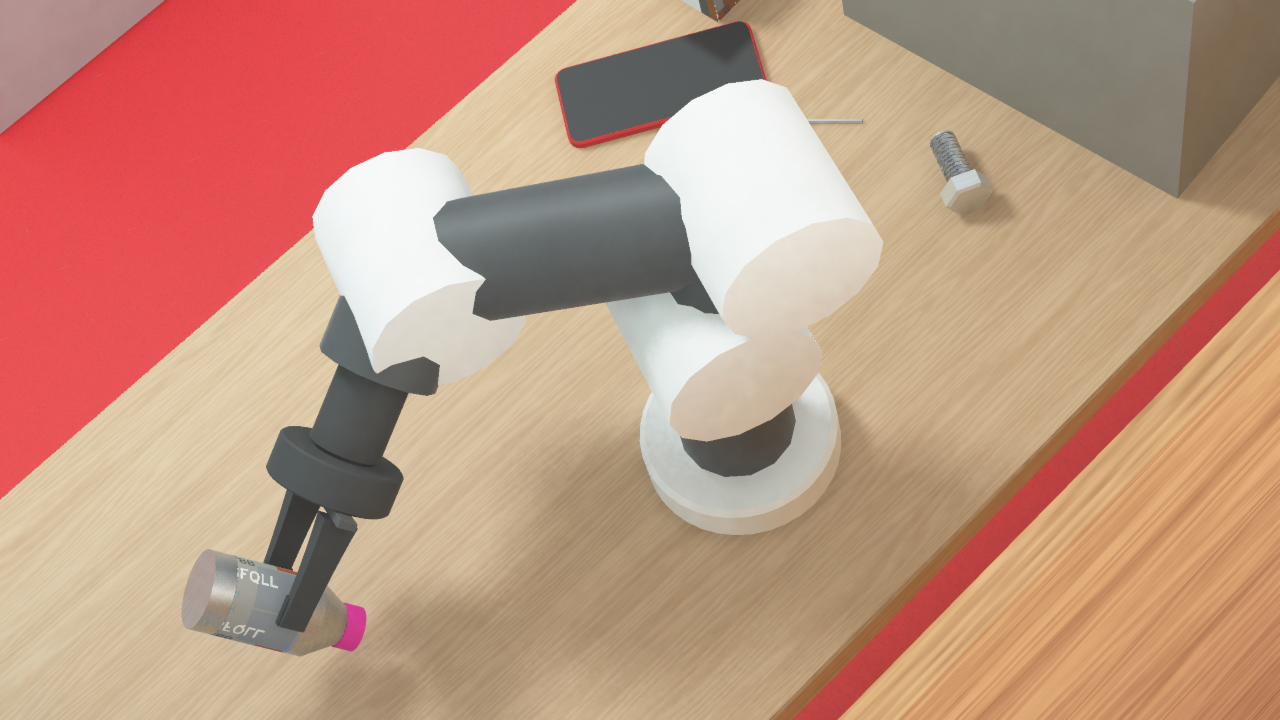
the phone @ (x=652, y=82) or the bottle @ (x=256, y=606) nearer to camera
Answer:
The bottle is nearer.
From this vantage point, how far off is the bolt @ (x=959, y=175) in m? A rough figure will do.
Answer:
That's 1.5 m.
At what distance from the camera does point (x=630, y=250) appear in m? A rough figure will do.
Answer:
It's about 1.3 m away.
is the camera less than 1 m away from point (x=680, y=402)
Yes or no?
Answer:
no
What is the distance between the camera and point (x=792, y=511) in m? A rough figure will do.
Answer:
It's about 1.4 m away.
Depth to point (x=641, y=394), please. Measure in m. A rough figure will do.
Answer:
It's about 1.5 m away.
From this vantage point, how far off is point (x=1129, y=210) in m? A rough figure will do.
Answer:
Roughly 1.5 m.
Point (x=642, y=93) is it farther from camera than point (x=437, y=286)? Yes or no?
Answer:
yes
